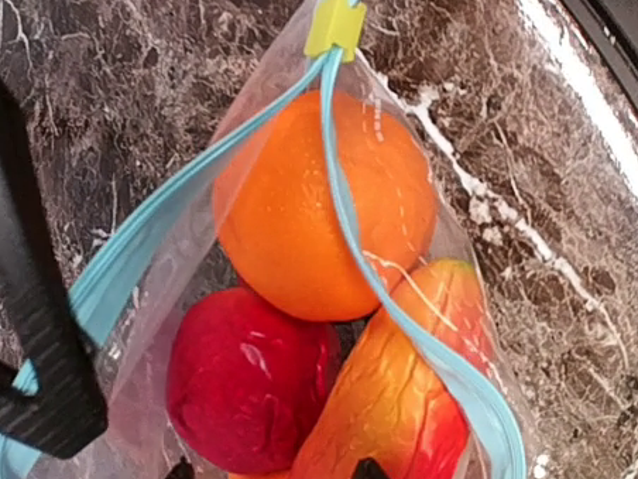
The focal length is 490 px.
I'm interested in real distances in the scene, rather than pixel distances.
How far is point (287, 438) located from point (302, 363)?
0.090 feet

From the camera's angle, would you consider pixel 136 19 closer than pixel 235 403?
No

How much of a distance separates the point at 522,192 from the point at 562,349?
0.263ft

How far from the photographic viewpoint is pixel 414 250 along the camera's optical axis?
0.148 metres

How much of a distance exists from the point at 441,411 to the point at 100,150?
0.319 metres

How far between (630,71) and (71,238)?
40.2cm

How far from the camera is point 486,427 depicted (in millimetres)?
120

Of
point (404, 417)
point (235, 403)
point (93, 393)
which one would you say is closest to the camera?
point (93, 393)

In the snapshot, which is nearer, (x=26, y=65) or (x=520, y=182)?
(x=520, y=182)

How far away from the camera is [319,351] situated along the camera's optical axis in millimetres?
170

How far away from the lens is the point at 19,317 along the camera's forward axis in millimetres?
77

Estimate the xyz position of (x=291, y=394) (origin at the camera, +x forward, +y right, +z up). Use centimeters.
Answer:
(16.0, -0.9, -5.3)

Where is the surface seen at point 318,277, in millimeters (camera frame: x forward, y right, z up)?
(144, 0, -11)

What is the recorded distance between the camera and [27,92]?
0.392m

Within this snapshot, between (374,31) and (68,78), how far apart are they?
27.3 centimetres

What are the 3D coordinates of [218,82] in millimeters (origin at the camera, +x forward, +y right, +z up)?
(301, -65, 103)

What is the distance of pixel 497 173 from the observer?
0.232 metres

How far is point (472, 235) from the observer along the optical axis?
0.237 m

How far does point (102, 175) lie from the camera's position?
1.128 ft

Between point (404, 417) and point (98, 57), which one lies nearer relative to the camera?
point (404, 417)

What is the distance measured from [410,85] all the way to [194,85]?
147mm

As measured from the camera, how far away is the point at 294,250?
14.4cm

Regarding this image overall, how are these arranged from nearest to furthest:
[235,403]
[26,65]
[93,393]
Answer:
[93,393]
[235,403]
[26,65]
